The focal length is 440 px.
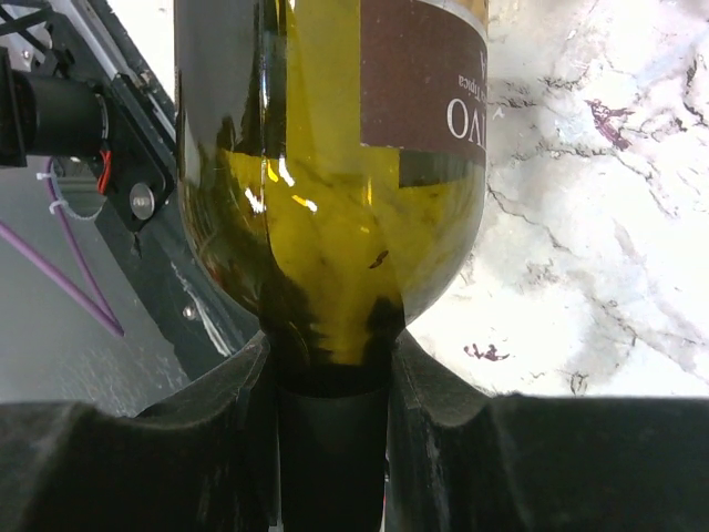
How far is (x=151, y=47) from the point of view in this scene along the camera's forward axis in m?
0.335

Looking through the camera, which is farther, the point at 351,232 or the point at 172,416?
the point at 351,232

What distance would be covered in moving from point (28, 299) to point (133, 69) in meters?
0.320

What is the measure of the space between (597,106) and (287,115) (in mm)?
178

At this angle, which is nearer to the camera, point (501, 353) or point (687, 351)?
point (687, 351)

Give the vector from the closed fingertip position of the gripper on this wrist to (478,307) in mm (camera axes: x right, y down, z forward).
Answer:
(74, 2, 99)

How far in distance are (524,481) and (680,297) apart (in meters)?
0.213

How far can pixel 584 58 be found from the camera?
0.662ft

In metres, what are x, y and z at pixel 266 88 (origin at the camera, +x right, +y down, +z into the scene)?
(-0.018, -0.036, 0.087)

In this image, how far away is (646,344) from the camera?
0.691 ft

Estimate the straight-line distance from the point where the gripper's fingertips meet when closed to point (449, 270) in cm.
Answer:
5.0

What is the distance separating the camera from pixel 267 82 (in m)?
0.087

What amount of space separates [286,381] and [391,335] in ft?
0.098

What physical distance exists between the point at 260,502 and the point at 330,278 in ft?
0.163

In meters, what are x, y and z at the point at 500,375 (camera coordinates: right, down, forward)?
(0.082, 0.061, 0.249)

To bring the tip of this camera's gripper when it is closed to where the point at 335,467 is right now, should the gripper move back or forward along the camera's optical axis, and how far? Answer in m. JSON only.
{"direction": "back", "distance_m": 0.037}

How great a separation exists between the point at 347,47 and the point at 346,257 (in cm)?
4.2

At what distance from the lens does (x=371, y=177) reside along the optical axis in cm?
9.1

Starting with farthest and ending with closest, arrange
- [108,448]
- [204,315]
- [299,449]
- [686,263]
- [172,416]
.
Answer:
[204,315], [686,263], [299,449], [172,416], [108,448]

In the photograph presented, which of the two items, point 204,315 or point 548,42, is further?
point 204,315

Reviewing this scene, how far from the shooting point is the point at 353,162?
0.294 feet

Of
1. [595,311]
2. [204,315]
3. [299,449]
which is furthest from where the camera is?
[204,315]

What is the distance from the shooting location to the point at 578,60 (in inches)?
7.99

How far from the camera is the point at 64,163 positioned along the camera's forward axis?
16.45 inches

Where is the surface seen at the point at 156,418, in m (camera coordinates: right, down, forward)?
(-0.032, 0.023, 0.068)

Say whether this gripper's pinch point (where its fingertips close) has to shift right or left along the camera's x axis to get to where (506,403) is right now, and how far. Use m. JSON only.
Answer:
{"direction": "right", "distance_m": 0.020}

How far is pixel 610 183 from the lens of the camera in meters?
0.206
